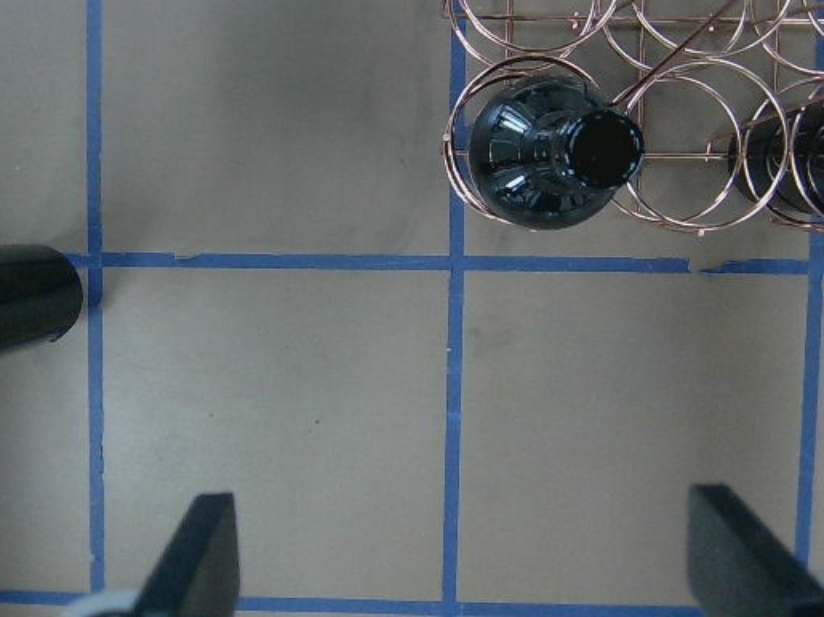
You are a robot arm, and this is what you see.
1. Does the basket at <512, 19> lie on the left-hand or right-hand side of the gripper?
right
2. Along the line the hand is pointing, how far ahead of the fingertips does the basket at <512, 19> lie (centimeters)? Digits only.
34.0
